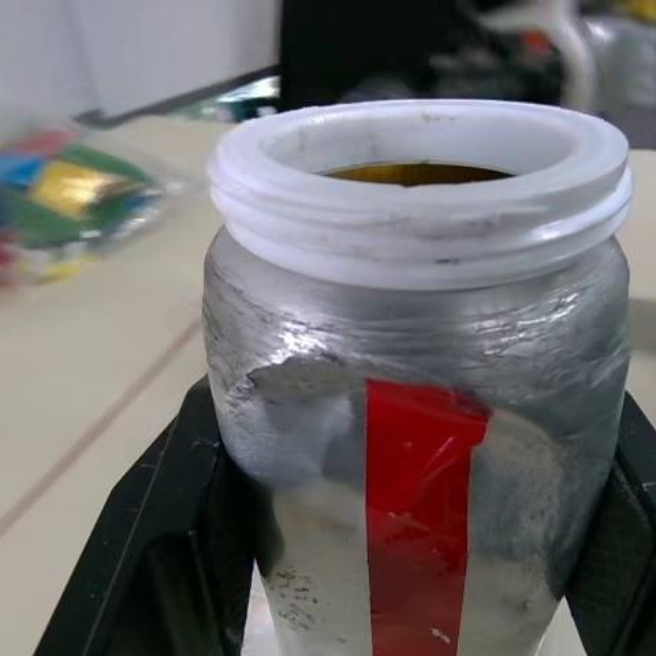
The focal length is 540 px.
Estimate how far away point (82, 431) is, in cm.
27.6
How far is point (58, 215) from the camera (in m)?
0.378
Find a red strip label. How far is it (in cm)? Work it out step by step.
Position in the image: (425, 431)
Opposite edges: (366, 517), (468, 517)
Apparent size = 468 − 366 = 102 px
Physical size ≈ 1.1 cm
Distance from the camera = focal length × physical size ÷ apparent size = 540 × 1.1 ÷ 102 = 5.8 cm
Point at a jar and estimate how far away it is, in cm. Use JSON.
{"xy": [418, 354], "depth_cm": 5.3}
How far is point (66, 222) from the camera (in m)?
0.377
